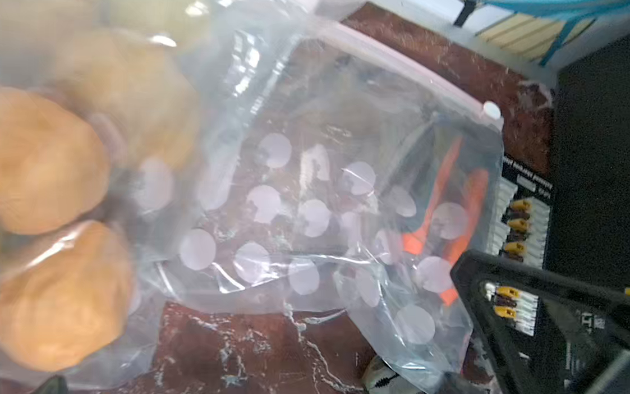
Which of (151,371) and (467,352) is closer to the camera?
(151,371)

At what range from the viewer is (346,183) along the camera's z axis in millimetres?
299

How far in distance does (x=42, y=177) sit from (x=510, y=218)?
1.122 feet

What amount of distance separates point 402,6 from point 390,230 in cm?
21.2

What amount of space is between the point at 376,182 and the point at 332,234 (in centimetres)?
5.3

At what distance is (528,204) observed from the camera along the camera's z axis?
0.355 metres

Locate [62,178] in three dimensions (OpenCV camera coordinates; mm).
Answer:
(-108, -7, 145)

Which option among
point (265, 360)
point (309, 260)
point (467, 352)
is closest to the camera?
point (265, 360)

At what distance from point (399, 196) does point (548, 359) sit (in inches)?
6.59

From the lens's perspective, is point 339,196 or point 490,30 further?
point 490,30

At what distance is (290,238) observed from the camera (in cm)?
27.4

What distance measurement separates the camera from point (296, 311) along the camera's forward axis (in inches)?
10.65

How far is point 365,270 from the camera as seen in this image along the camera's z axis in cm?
28.8

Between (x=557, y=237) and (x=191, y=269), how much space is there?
0.305 meters

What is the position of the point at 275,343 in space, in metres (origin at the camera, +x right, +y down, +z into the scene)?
(-0.029, 0.093, 0.261)

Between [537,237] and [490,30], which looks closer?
[537,237]

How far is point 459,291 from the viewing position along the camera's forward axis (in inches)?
7.58

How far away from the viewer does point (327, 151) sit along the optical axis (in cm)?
29.7

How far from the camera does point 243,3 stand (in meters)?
0.135

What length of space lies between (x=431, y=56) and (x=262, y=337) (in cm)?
27.4

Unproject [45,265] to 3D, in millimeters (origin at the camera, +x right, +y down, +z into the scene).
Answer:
(-110, 27, 139)

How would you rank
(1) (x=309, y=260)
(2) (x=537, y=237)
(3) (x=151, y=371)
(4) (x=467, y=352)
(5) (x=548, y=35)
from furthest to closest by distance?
(5) (x=548, y=35) → (2) (x=537, y=237) → (4) (x=467, y=352) → (1) (x=309, y=260) → (3) (x=151, y=371)

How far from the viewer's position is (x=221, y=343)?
0.245 m
